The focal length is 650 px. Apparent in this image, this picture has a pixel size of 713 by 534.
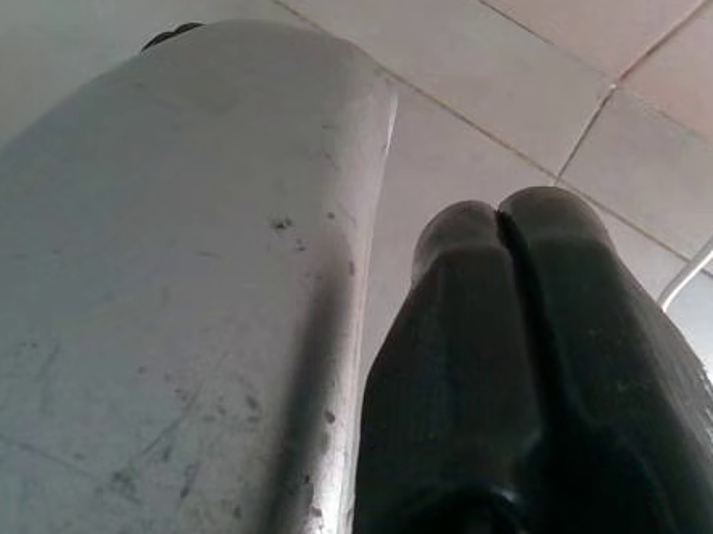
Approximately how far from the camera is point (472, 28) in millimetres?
452

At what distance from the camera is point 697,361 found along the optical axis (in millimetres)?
62

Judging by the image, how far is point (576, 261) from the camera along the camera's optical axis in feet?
0.220

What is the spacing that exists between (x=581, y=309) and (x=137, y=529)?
0.171 ft

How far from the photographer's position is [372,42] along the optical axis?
458mm

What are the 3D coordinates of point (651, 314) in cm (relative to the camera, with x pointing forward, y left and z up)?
(6.3, -2.9, -0.5)

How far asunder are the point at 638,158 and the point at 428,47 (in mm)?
177

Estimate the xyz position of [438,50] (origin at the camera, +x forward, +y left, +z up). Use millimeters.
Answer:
(454, -59, 155)

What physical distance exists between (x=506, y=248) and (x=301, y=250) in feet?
0.084

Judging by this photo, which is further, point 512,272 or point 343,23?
point 343,23

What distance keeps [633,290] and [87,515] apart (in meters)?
0.062

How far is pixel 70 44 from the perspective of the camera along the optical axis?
45.8 cm

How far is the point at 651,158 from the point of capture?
472 mm

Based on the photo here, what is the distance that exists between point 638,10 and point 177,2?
1.059ft

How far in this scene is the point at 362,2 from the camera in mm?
458

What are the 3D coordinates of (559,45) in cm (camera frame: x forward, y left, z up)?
(45.0, -14.6, 15.9)

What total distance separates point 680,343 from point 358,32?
43.4 centimetres

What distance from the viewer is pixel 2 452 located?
0.076 metres

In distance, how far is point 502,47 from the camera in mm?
451
